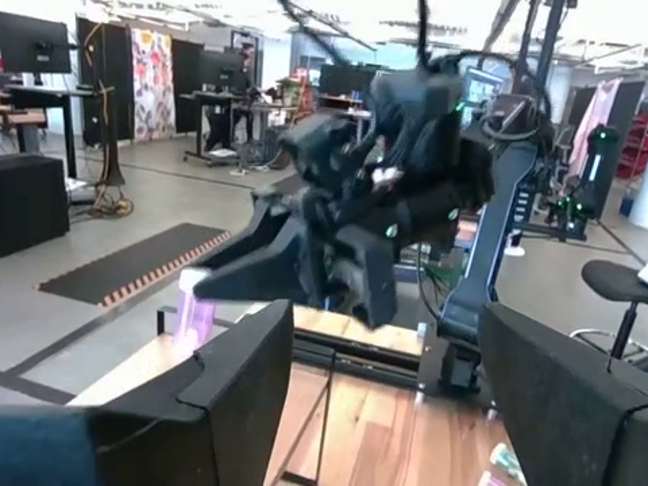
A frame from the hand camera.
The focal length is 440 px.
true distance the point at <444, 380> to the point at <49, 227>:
3.44 m.
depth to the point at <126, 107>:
5.28 m.
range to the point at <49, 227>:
3.30 m.
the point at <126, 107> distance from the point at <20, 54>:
1.69 m.
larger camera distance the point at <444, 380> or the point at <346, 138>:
The point at <444, 380>.
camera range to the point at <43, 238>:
3.27 m.
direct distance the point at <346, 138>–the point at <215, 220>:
3.88 m.
